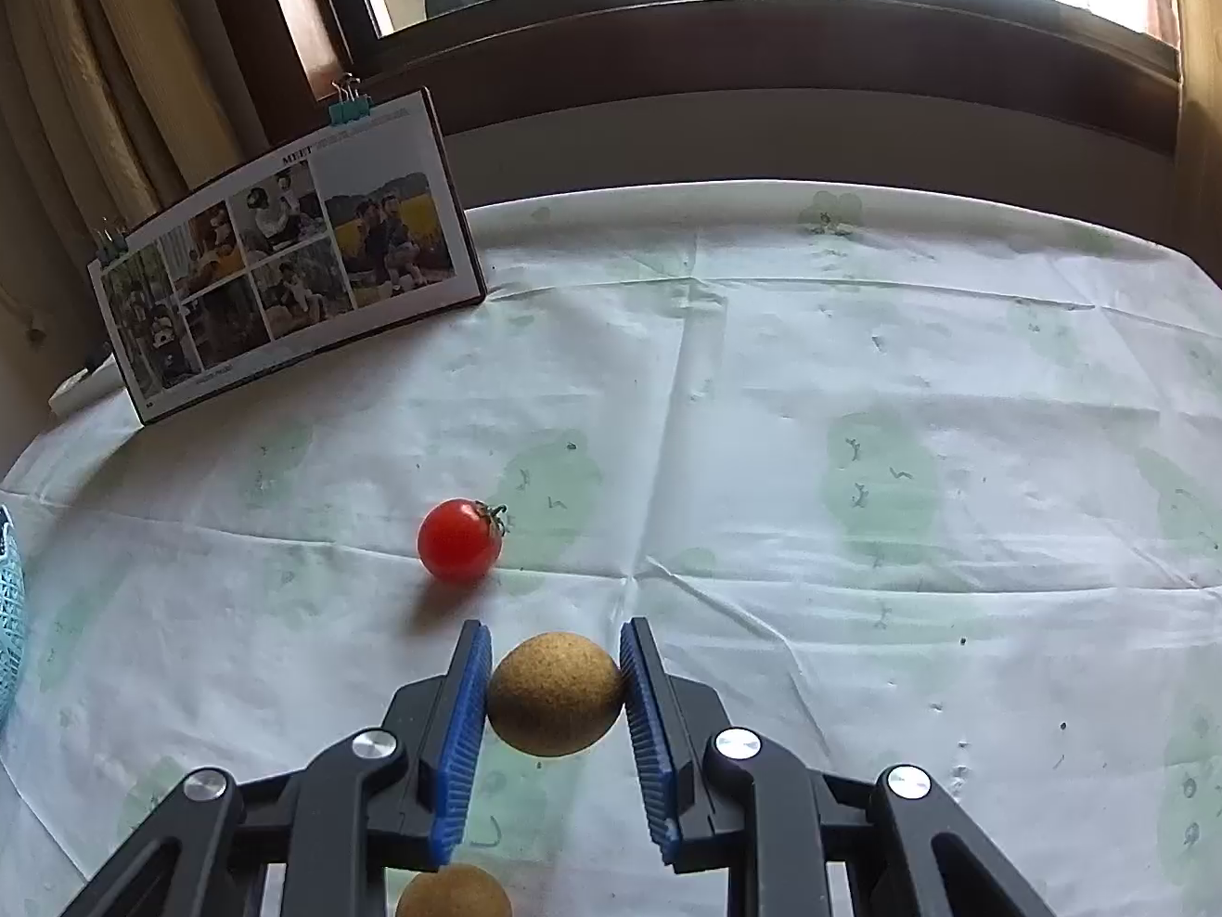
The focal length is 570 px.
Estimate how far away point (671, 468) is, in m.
0.20
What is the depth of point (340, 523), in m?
0.22
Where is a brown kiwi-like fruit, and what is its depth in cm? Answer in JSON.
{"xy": [554, 693], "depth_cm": 10.8}
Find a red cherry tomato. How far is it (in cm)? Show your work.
Location: (459, 540)
Opposite edges: (450, 585), (468, 499)
Apparent span = √((468 − 450)² + (585 − 499)²) = 88 px
Physical span ≈ 2.9 cm
Depth = focal length × physical span / apparent span = 570 × 2.9 / 88 = 18.8 cm
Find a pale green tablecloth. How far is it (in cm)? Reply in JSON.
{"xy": [886, 455], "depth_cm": 18.0}
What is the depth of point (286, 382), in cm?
33.3
